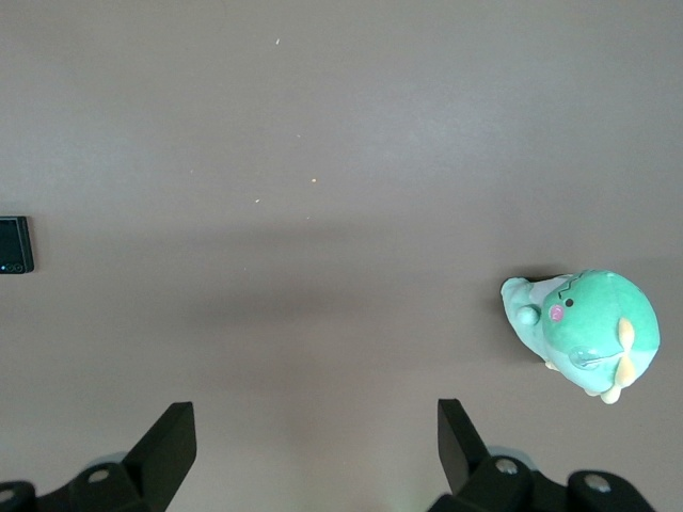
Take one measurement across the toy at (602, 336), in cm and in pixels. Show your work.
Physical span ≈ 13.9 cm
Edge pixels: (544, 280), (641, 374)
Span in pixels = √((641 - 544)² + (374 - 280)²) = 135 px
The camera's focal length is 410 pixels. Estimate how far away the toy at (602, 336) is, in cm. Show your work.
Depth = focal length × physical span / span in pixels = 410 × 13.9 / 135 = 42.2 cm
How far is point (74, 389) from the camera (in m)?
0.647
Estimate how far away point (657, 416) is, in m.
0.580
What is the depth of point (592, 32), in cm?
48.7
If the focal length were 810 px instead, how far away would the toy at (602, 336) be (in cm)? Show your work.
Depth = focal length × physical span / span in pixels = 810 × 13.9 / 135 = 83.4 cm
